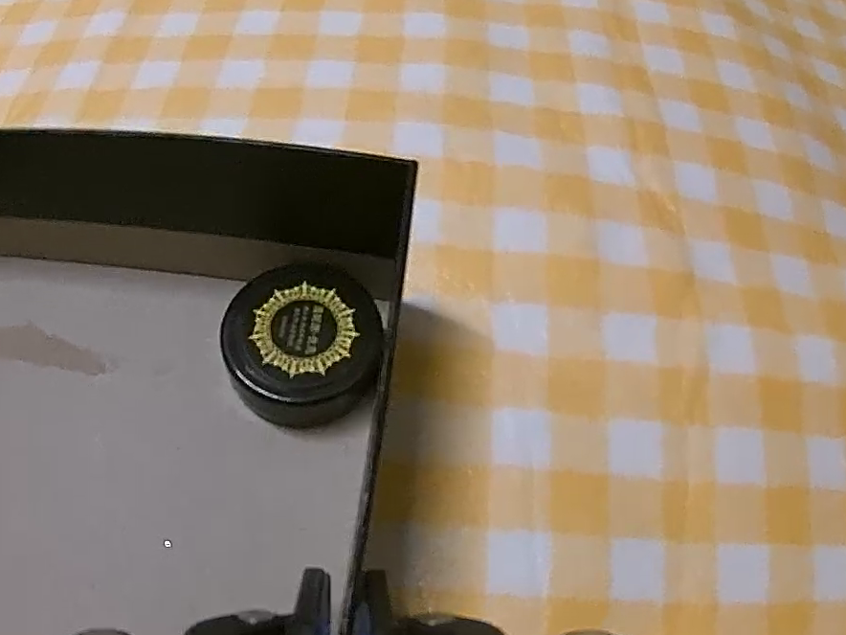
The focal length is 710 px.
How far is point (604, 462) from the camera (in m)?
0.219
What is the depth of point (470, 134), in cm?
27.0
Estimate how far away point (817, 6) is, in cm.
32.7
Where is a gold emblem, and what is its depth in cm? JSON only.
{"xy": [321, 301], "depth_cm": 22.0}
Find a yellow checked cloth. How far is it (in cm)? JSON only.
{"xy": [729, 387], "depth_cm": 22.8}
